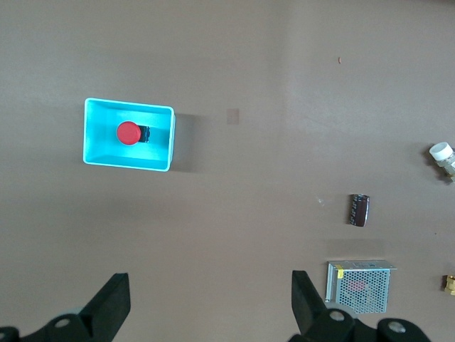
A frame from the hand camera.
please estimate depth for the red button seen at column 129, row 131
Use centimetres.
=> 45
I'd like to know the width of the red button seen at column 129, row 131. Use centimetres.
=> 4
